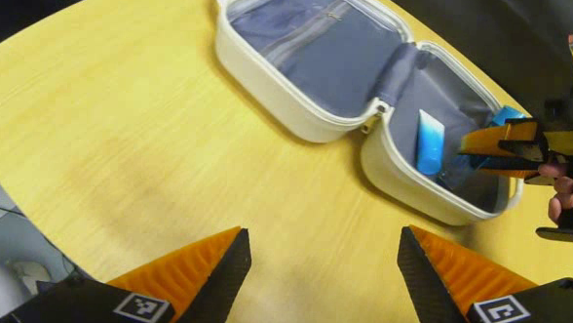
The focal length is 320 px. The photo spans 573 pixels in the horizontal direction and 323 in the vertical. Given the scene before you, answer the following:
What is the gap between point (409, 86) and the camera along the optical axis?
43.6 centimetres

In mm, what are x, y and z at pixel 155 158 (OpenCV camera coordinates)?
(-114, 2, 253)

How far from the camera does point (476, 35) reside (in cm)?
55.8

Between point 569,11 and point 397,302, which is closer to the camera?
point 397,302

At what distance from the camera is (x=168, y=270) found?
109 mm

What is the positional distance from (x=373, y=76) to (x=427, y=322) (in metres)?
0.325

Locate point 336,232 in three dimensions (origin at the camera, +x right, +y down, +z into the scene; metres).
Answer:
(0.047, 0.081, 0.294)

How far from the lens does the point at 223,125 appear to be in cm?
29.4

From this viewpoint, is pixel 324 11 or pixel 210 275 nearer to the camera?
pixel 210 275

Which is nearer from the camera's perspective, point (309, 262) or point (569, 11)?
point (309, 262)

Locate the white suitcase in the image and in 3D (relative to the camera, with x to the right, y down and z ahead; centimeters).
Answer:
(297, 109), at (1.0, -5.3, 27.6)

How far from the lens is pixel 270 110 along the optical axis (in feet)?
0.988

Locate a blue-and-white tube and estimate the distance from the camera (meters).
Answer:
[430,142], 0.373 meters

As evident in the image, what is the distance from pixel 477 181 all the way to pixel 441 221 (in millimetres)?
78

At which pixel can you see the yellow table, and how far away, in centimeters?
(121, 140), 24.4 centimeters

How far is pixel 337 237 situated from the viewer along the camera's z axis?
29.2cm

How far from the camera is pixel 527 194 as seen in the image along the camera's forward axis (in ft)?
1.500

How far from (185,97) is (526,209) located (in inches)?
22.84

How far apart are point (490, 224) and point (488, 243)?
36mm

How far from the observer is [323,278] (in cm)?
26.8
